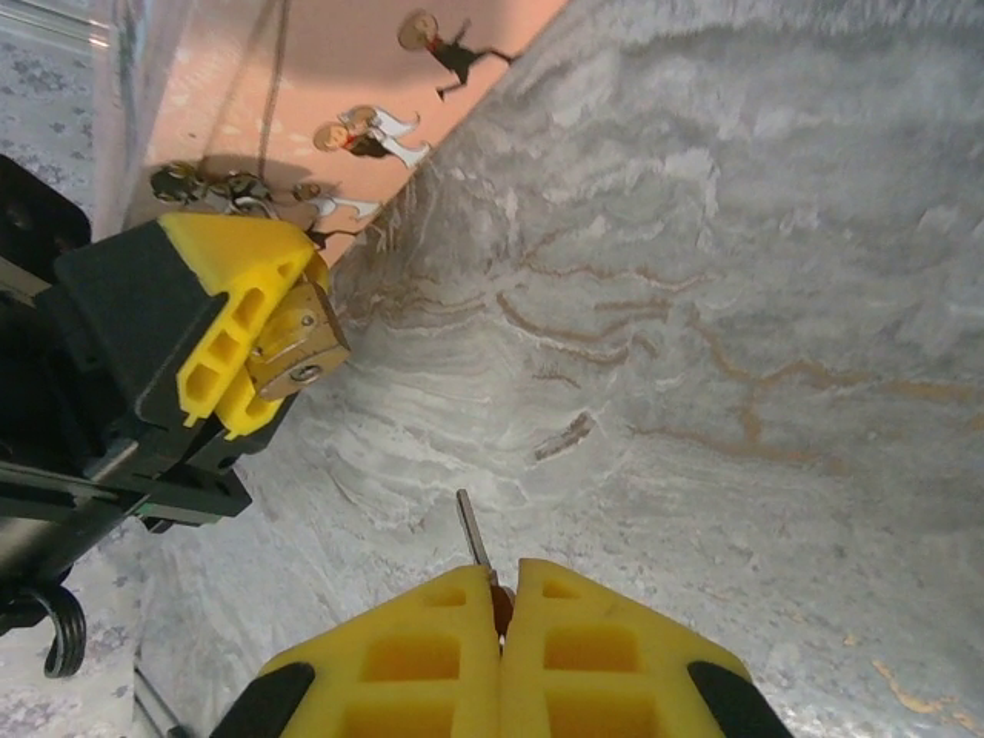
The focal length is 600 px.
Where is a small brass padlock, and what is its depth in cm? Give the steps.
Position in the image: (302, 351)
Edges: (248, 368), (333, 313)
Size in pixels = sqrt((333 - 248)^2 + (368 - 313)^2) = 101 px
Actual size: about 3.0 cm
Depth = focal length * actual size / size in pixels = 600 * 3.0 / 101 = 17.8 cm
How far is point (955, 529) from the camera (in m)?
0.094
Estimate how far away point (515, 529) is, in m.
0.175
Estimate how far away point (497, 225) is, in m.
0.185
